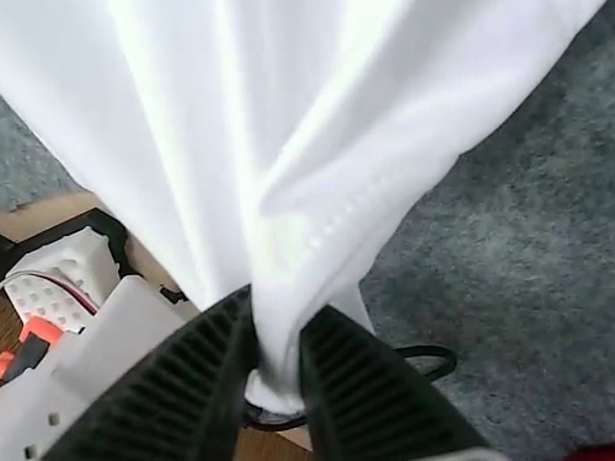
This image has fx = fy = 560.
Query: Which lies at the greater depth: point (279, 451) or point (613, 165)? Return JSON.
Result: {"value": "point (279, 451)"}
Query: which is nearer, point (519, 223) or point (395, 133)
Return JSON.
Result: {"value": "point (395, 133)"}
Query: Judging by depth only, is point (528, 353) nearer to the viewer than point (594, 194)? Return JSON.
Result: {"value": false}
